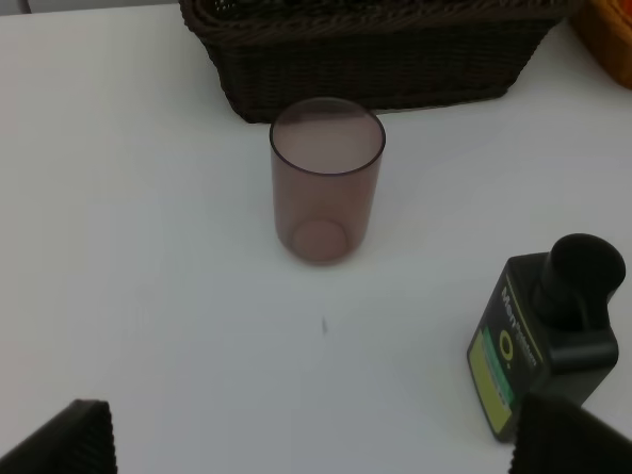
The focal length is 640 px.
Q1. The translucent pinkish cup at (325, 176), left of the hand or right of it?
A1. right

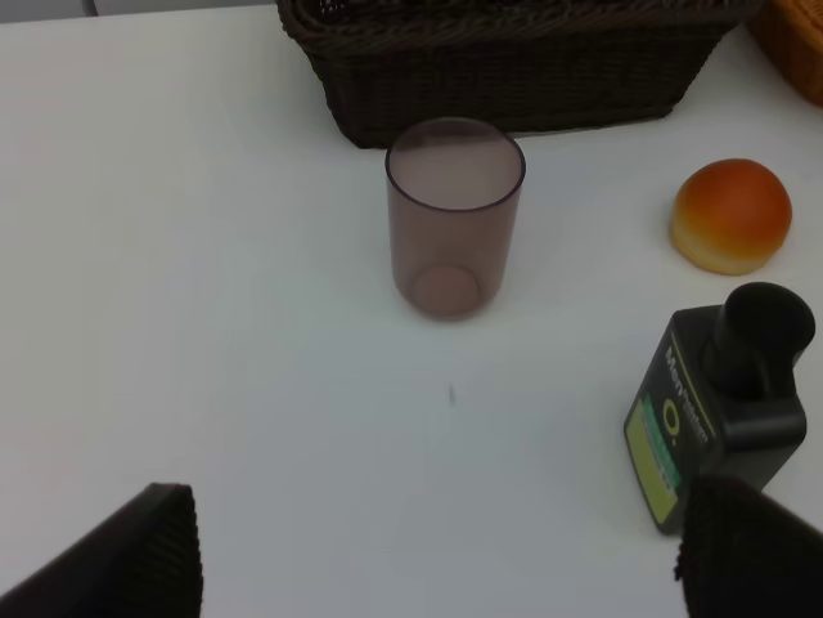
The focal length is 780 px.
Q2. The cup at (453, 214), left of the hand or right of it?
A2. right

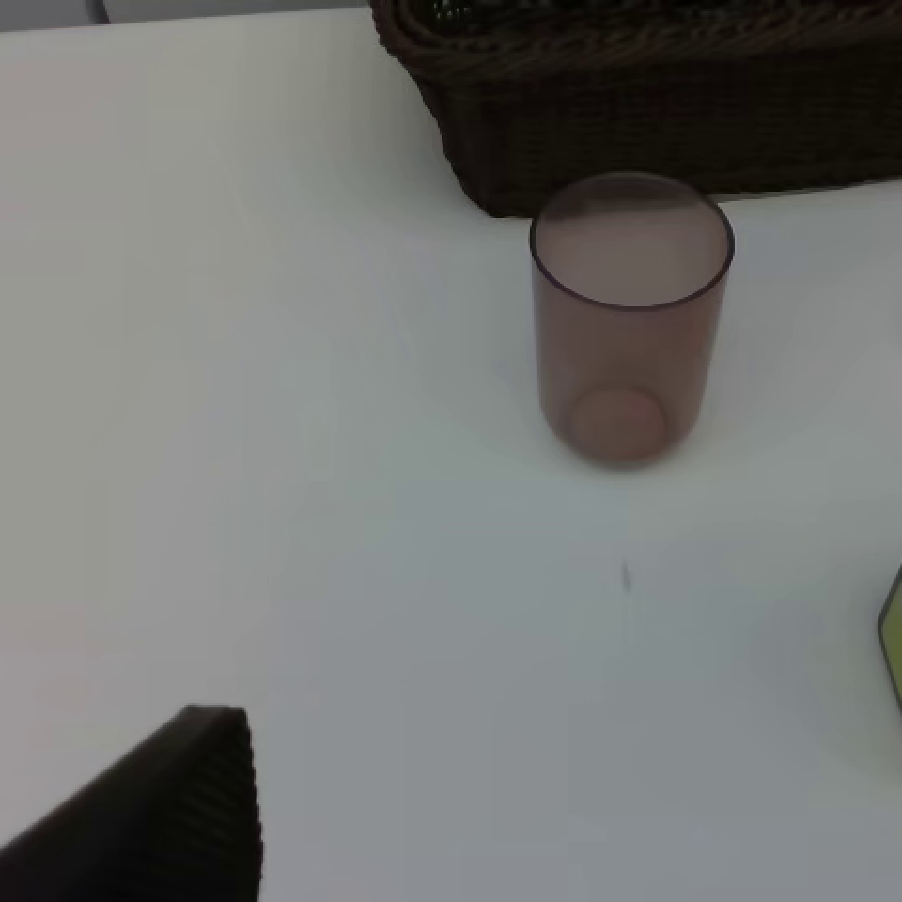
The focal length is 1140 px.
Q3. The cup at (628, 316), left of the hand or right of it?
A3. right

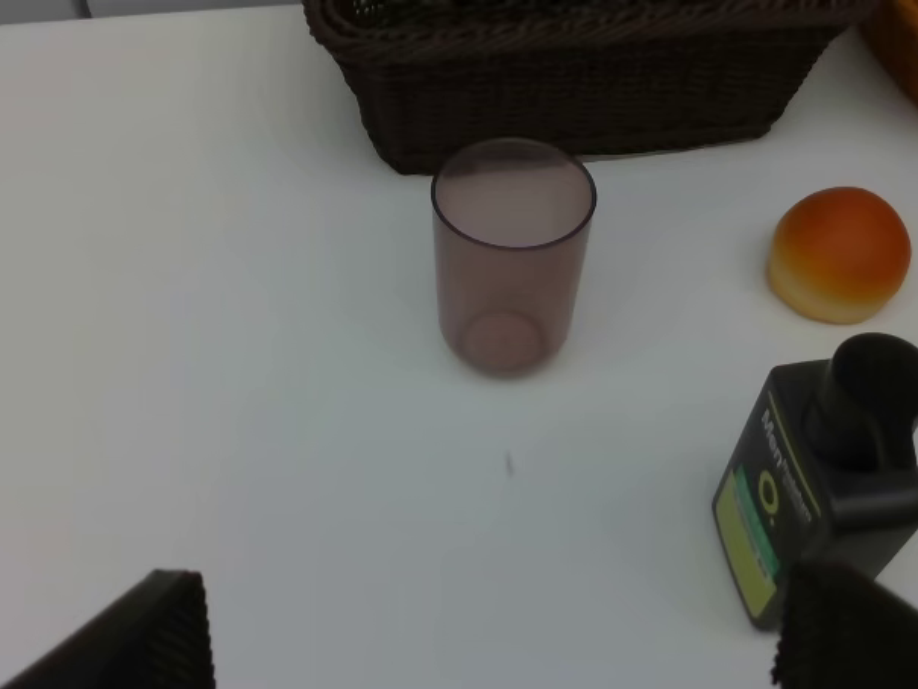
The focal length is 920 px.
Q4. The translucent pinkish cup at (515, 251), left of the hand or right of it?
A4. right

